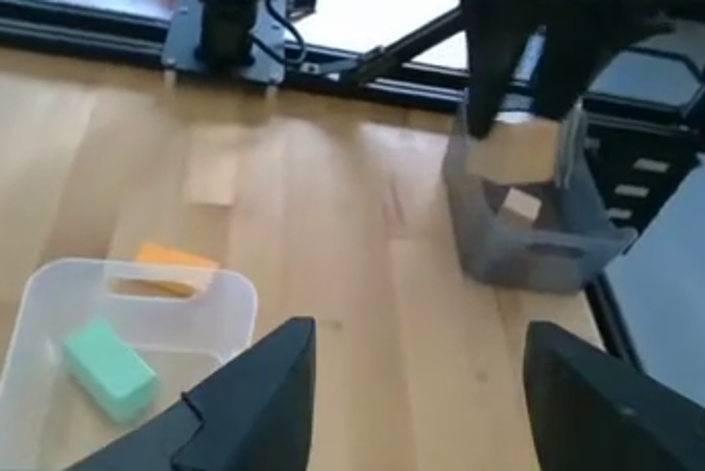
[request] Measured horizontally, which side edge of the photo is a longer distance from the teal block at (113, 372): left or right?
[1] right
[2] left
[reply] [1] right
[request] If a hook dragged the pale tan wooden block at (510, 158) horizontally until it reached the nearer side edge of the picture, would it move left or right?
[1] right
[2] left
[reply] [1] right
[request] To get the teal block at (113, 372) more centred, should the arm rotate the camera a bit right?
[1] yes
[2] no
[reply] [2] no
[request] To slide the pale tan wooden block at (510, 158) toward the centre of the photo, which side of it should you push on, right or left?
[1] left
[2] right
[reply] [2] right
